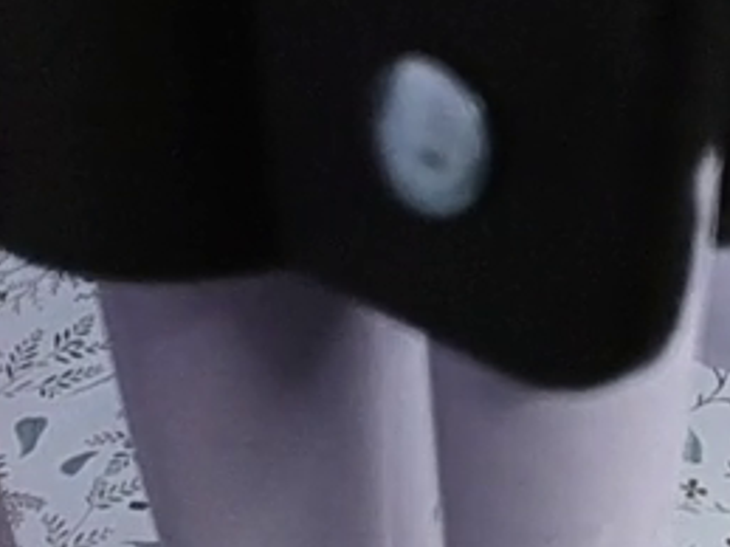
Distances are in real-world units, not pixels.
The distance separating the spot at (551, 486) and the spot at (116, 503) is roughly 45.0 cm.
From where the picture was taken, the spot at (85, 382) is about 55.0 cm away.
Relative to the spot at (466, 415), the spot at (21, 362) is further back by 50.8 cm.
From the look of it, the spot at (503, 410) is 5.1 cm from the camera.
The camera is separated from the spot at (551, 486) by 5.2 cm.
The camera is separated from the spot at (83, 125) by 4.7 cm.
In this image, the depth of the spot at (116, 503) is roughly 46.8 cm.
